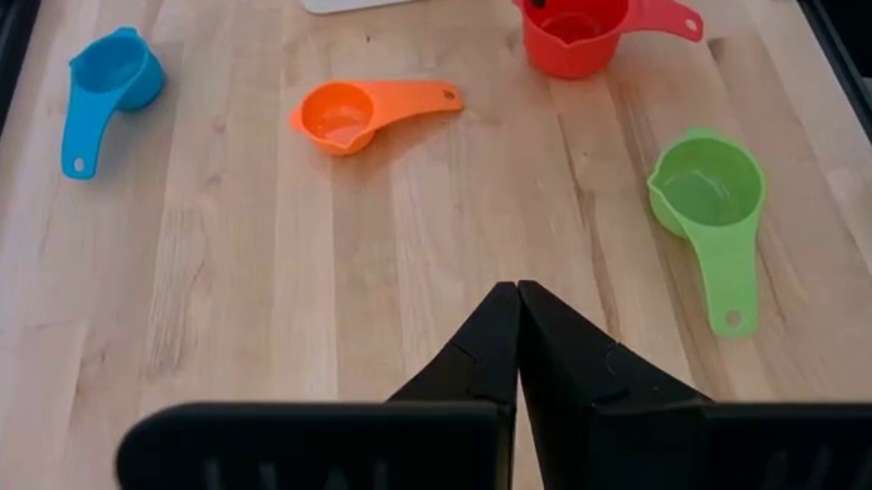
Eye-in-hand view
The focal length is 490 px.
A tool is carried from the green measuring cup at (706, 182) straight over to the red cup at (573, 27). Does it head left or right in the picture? left
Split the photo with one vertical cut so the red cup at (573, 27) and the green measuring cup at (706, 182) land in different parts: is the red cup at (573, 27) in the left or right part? left
